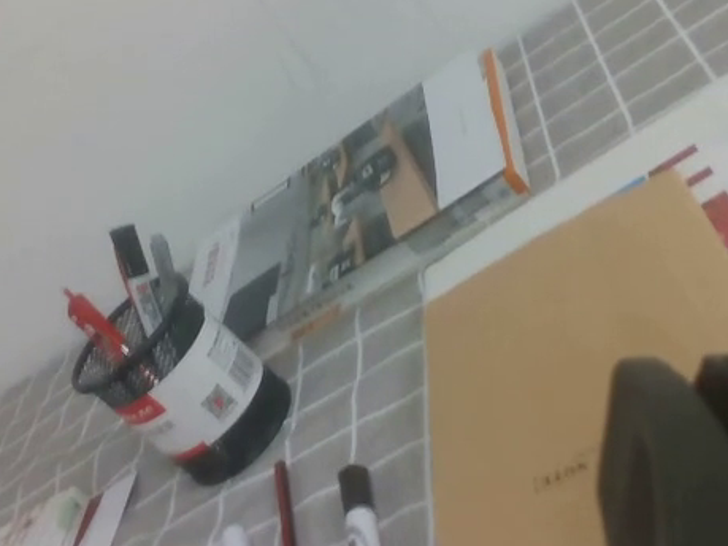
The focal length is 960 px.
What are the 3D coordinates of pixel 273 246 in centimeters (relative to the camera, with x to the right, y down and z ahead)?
(-6.7, -2.0, 71.1)

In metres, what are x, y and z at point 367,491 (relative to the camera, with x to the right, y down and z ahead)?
(0.001, 0.103, 0.456)

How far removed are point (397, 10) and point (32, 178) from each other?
0.358 meters

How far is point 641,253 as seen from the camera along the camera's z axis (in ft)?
1.392

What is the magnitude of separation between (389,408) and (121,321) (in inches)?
7.59

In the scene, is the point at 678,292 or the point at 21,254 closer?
the point at 678,292

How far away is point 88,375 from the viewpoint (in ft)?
1.822

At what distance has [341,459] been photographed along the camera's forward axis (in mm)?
501

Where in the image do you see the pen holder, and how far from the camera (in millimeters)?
(191, 399), 535 millimeters

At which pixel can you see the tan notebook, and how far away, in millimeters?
(532,422), 386 millimeters

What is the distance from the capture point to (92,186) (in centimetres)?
85.3

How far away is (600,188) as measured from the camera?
1.659ft

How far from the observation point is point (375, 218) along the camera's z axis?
62.4 cm

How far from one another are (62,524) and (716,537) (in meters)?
0.626

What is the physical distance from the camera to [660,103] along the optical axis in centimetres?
55.1

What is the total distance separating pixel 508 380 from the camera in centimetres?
41.5

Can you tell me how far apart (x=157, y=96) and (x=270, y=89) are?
0.096 m

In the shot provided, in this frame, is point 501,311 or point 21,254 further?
point 21,254

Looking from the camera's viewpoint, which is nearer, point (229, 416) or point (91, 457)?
point (229, 416)
